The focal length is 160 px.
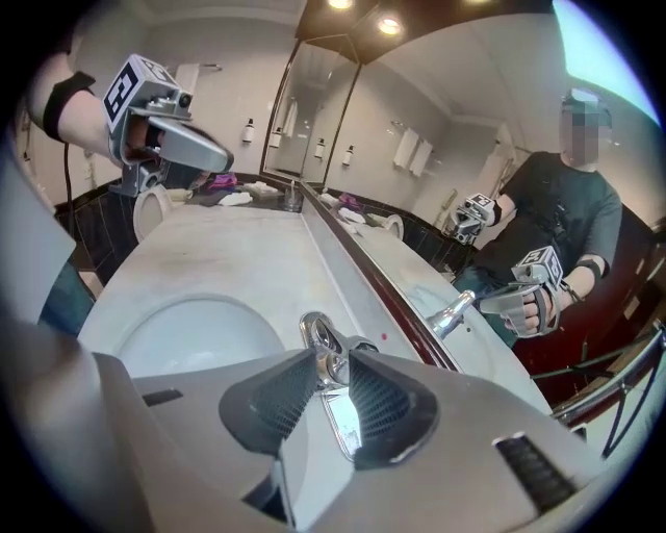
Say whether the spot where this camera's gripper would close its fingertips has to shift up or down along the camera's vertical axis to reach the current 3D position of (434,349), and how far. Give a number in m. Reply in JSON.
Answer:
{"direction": "down", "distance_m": 0.050}

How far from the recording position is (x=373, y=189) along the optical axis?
1.429 metres

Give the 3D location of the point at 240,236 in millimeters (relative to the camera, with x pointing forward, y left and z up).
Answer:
(476, 313, 111)

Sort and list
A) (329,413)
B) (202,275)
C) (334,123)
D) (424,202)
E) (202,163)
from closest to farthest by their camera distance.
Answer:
1. (202,163)
2. (329,413)
3. (202,275)
4. (334,123)
5. (424,202)

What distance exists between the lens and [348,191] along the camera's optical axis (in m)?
1.376

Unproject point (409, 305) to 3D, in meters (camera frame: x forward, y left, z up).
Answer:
(0.215, -0.110, -0.052)

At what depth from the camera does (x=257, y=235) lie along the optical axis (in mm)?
510

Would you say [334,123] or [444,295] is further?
[334,123]

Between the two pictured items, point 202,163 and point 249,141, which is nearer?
point 202,163

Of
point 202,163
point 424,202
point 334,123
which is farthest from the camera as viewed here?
point 424,202

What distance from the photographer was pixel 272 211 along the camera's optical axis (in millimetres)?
727

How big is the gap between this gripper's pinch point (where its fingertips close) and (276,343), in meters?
0.200

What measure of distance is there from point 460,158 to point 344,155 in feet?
3.875

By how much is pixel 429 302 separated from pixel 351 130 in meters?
1.360

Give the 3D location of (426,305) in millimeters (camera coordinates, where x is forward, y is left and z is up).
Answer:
(495, -319, -124)

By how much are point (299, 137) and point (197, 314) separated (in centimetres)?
137.4

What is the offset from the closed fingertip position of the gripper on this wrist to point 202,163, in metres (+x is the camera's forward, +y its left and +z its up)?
(0.009, 0.129, 0.163)

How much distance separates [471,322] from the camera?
1.631ft

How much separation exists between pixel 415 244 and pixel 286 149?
165.1 cm

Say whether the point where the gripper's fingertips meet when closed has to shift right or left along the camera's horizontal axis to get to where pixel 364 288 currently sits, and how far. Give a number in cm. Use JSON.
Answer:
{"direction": "right", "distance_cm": 6.7}

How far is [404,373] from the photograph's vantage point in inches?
2.65

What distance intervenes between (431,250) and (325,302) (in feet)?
5.463

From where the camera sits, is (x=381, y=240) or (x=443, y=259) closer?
(x=381, y=240)

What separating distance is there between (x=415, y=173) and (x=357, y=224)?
3.395 ft

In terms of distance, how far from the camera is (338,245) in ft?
1.346

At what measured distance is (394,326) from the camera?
234 mm

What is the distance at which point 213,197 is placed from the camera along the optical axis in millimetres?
643
